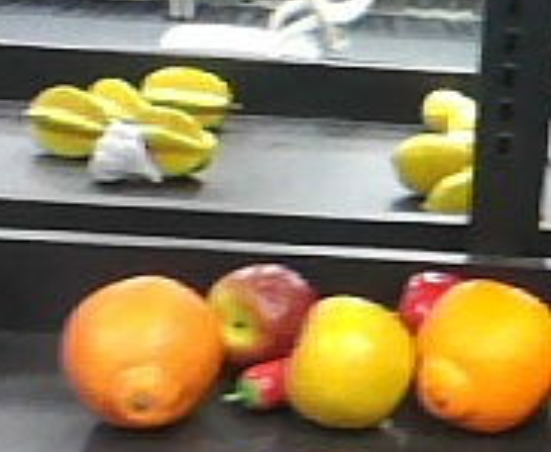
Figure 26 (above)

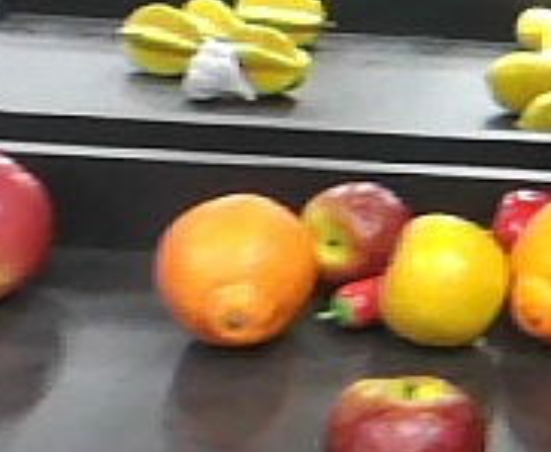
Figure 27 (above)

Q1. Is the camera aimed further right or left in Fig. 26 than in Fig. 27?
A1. right

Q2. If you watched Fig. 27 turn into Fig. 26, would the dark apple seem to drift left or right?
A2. left

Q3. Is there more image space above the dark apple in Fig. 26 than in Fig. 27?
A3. yes

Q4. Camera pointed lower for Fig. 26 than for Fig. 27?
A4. no

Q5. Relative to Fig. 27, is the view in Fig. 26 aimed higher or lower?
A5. higher

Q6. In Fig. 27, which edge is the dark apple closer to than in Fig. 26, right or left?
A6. right

